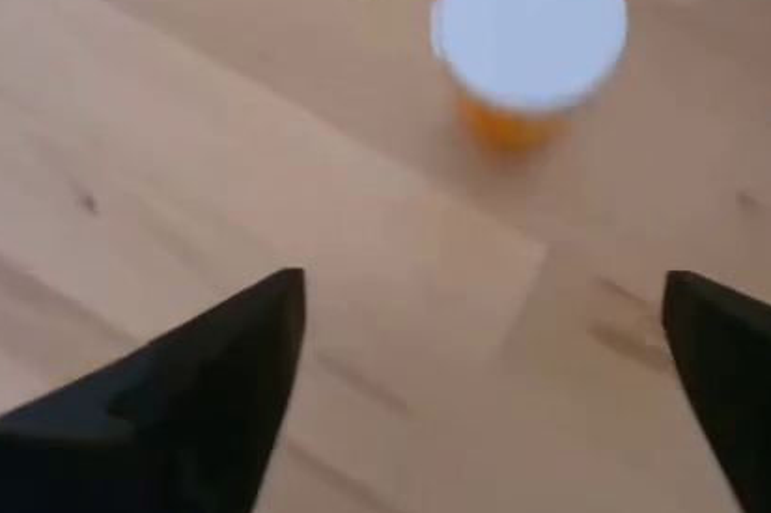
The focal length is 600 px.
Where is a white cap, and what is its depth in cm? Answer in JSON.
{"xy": [531, 10], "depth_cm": 13.8}
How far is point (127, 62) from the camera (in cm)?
21.1
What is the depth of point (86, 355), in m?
0.196
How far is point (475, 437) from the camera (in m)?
0.186
